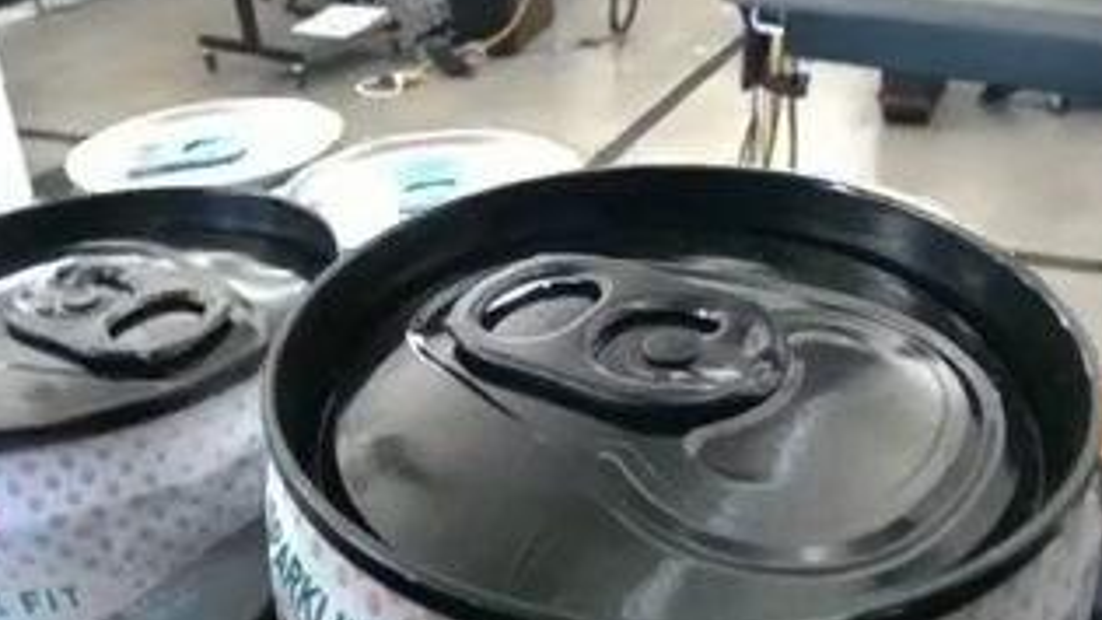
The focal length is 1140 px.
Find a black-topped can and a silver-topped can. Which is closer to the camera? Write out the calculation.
Black-topped can: pixel (22, 373), depth ≈ 10.6 cm
Silver-topped can: pixel (232, 145), depth ≈ 21.4 cm
Comparison: 10.6 < 21.4
Closer to the camera: black-topped can
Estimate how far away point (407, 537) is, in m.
0.072
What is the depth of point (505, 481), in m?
0.075
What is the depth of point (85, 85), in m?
4.198
